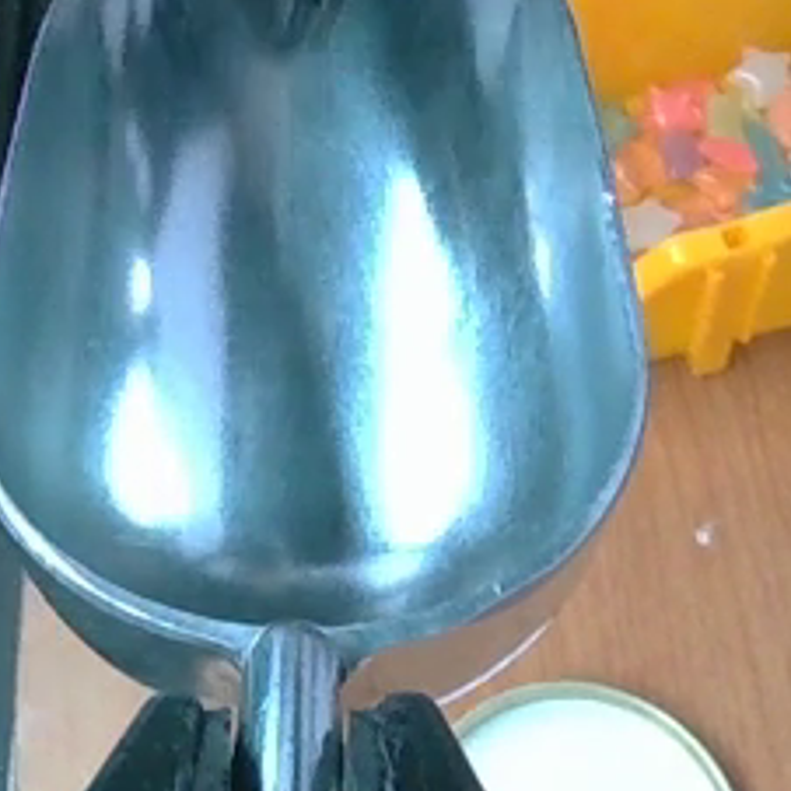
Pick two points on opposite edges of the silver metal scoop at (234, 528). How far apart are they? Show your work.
Physical size ≈ 4.5 cm
Edge pixels: (21, 539), (608, 509)
Apparent size = sqrt((608 - 21)^2 + (539 - 509)^2) = 588 px
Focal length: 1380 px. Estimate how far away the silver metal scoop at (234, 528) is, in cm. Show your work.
Depth = focal length * physical size / apparent size = 1380 * 4.5 / 588 = 10.6 cm
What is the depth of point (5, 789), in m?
0.392
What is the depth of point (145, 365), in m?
0.117
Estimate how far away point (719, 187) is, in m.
0.439
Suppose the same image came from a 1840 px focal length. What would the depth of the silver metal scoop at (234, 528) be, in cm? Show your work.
Depth = focal length * physical size / apparent size = 1840 * 4.5 / 588 = 14.1 cm
